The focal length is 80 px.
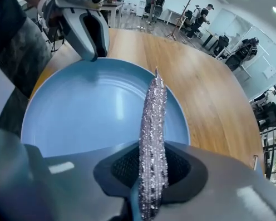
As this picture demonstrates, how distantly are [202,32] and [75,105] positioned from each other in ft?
17.198

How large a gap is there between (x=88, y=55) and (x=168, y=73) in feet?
0.597

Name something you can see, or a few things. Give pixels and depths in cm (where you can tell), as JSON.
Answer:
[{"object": "plate", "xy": [84, 112], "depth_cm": 12.7}, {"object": "scrubber", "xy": [153, 123]}]

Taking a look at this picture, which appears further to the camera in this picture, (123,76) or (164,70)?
(164,70)

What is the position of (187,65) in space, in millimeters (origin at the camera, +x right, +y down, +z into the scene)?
(166, -149, 226)

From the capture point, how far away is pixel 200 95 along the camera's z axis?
18.4cm

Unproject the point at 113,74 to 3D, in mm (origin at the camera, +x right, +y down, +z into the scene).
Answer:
(-46, -65, 144)

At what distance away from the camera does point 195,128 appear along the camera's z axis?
0.483 feet

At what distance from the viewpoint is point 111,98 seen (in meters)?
0.140

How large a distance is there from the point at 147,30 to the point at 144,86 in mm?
2737

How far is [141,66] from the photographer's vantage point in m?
0.185

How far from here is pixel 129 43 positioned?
21.9cm

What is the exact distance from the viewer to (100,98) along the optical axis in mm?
138

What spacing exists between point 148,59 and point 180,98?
137 millimetres

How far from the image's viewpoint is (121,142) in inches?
4.71

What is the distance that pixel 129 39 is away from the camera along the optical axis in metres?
0.229

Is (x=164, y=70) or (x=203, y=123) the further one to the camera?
(x=164, y=70)
